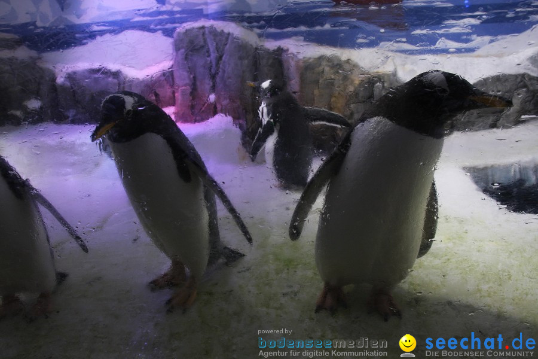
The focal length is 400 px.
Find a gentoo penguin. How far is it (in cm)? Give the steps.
Location: (384, 187)
Opposite edges: (321, 309), (442, 72)
Apparent size = sqrt((442 - 321)^2 + (309 - 72)^2) = 266 px
Physical size ≈ 70.0 cm
Distance = focal length * physical size / apparent size = 400 * 70.0 / 266 = 105.3 cm
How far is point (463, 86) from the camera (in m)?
0.905
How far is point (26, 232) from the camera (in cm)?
113.5
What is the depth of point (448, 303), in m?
1.055
